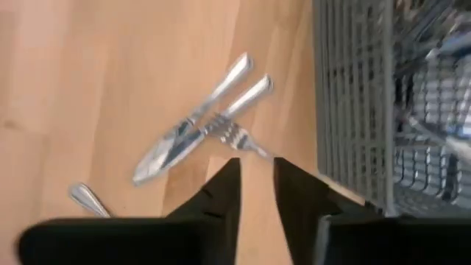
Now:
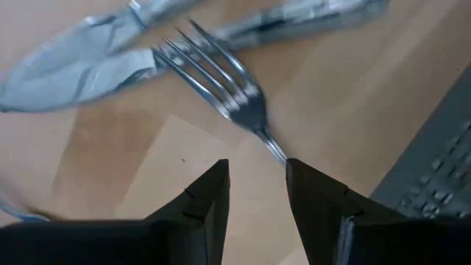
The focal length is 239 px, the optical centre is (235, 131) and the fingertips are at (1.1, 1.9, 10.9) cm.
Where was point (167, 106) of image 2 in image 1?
[208, 153]
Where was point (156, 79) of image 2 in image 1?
[202, 143]
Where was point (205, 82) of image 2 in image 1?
[223, 136]
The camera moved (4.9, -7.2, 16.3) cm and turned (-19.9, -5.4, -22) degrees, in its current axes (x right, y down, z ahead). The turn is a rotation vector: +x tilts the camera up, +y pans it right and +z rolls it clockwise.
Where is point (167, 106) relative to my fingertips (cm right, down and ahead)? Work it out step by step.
Same point in image 1: (208, 153)
Lens distortion: small
With the camera's turn undone = (208, 153) rotated by (19.9, 5.4, 22) degrees = (240, 63)
Parallax in x = 240 - 167 = 73 px
Pixels from centre = 240 - 235 = 5 px
Depth = (focal length * move right - pixels from centre * move ahead) / parallax = (239 * 4.9 - 5 * 16.3) / 73 = (1171.1 - 81.5) / 73 = 1089.6 / 73 = 14.9 cm
Right of the camera = (x - centre x) * depth / focal length = (167 - 235) * 14.9 / 239 = -4.2 cm
Down from the camera = (y - centre y) * depth / focal length = (106 - 131) * 14.9 / 239 = -1.6 cm
From the fingertips = (right, down, depth) - fingertips = (-4.2, -1.6, 14.9) - (1.1, 1.9, 10.9) = (-5.3, -3.5, 4.0) cm
Between the fingers? no
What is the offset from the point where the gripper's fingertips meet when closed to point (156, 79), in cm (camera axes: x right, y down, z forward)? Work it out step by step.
Same point in image 1: (202, 143)
Lens distortion: small
With the camera's turn undone = (202, 143) rotated by (19.9, 5.4, 22) degrees = (237, 50)
Parallax in x = 237 - 156 = 81 px
Pixels from centre = 237 - 235 = 2 px
Depth = (focal length * move right - pixels from centre * move ahead) / parallax = (239 * 4.9 - 2 * 16.3) / 81 = (1171.1 - 32.6) / 81 = 1138.5 / 81 = 14.1 cm
Right of the camera = (x - centre x) * depth / focal length = (156 - 235) * 14.1 / 239 = -4.7 cm
Down from the camera = (y - centre y) * depth / focal length = (79 - 131) * 14.1 / 239 = -3.1 cm
From the fingertips = (right, down, depth) - fingertips = (-4.7, -3.1, 14.1) - (1.1, 1.9, 10.9) = (-5.8, -5.0, 3.2) cm
Between the fingers? no
